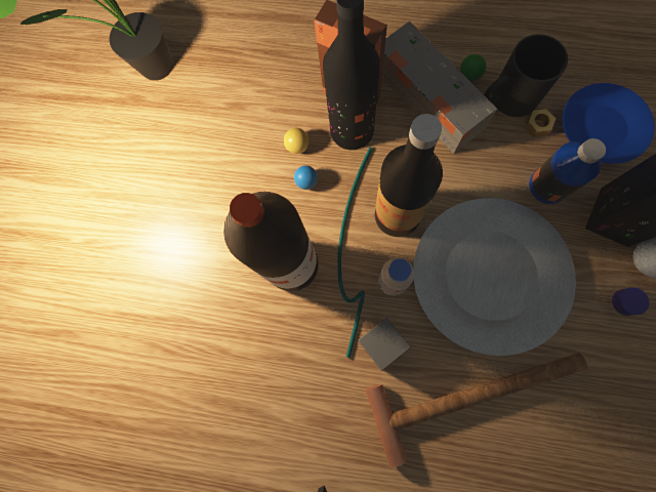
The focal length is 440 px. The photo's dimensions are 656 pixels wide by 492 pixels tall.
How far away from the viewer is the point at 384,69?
0.747 m

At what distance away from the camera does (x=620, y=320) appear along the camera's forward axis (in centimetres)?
66.6

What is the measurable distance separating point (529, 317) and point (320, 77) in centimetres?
53.7

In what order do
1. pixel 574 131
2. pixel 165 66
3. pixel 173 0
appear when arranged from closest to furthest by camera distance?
pixel 574 131 < pixel 165 66 < pixel 173 0

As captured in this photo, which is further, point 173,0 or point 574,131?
point 173,0

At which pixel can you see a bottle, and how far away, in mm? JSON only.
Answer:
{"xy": [409, 179], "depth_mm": 506}

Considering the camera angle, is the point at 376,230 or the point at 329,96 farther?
the point at 376,230

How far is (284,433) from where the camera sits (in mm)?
661

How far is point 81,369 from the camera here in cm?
70.0

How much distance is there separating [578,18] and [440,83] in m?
0.318

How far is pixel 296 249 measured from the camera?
0.493 m

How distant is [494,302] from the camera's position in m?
0.679

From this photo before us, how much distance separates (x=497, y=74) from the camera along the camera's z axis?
2.516ft

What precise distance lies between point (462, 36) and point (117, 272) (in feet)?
2.400

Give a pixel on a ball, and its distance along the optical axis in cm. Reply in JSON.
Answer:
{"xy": [296, 140], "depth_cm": 71.9}

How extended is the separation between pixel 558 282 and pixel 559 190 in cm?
14.1

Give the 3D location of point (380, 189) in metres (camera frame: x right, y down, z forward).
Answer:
(0.069, -0.075, 0.575)

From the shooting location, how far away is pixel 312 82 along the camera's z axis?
0.786 metres

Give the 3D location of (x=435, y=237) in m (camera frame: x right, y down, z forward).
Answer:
(0.171, -0.014, 0.699)
